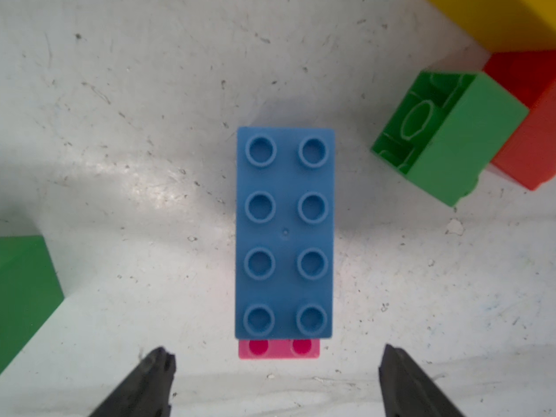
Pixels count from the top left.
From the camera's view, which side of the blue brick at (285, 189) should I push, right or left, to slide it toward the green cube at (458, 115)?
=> left
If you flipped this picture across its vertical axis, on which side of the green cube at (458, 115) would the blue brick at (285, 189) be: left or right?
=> right
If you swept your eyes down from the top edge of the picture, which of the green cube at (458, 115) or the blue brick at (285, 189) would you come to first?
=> the green cube
